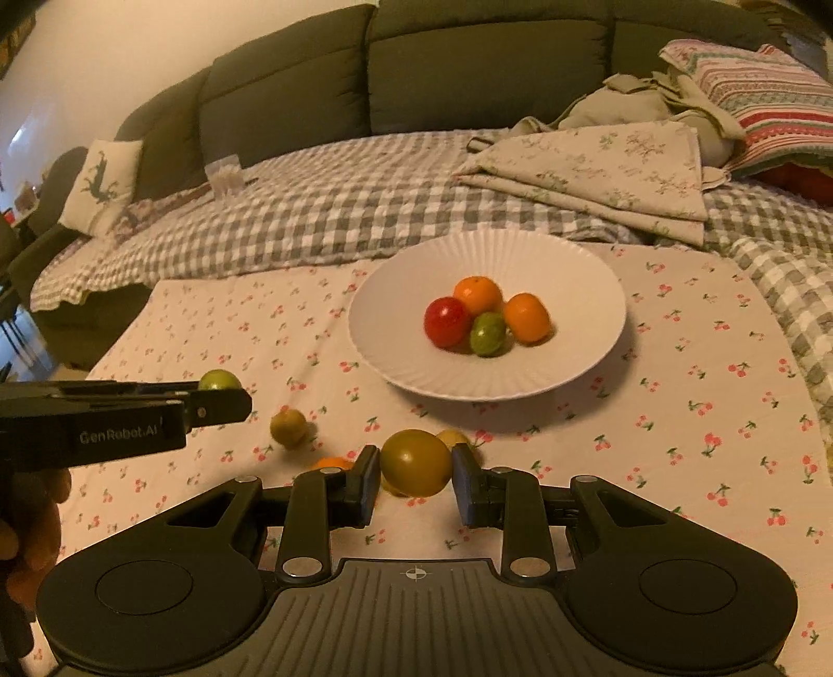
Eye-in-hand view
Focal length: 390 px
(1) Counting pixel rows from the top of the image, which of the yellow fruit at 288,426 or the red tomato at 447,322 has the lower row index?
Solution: the red tomato
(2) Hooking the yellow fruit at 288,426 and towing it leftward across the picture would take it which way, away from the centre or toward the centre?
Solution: away from the centre
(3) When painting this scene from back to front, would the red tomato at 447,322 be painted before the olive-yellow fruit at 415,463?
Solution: yes
